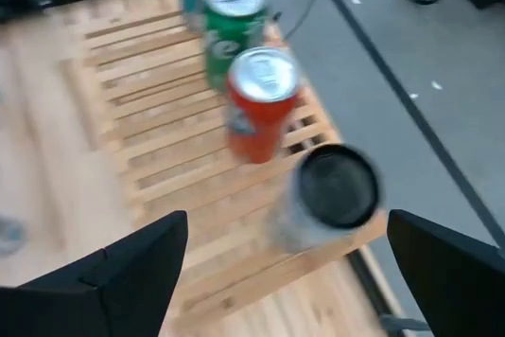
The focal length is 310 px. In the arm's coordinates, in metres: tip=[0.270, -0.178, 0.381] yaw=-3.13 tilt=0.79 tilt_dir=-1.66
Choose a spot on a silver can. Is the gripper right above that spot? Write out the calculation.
Silver can: at (326, 201)
Going straight down, the gripper lands at: (250, 277)
Offset right in the picture ≈ 0.034 m
Offset up in the picture ≈ 0.031 m
Picture right, in the arm's axes = (cos(yaw), sin(yaw)) = (cos(-3.13), sin(-3.13)) = (-1.000, -0.012)
Picture up, in the arm's axes = (-sin(yaw), cos(yaw)) = (0.012, -1.000)
Move = offset right × picture right + offset up × picture up = 0.034 × (-1.000, -0.012) + 0.031 × (0.012, -1.000) = (-0.034, -0.031) m
Target = tip + move = (0.270, -0.178) + (-0.034, -0.031) = (0.236, -0.209) m
Distance to move = √((-0.034)² + (-0.031)²) = 0.046 m
Lined up (within 0.02 m)? 0.046 ≥ 0.02, so no
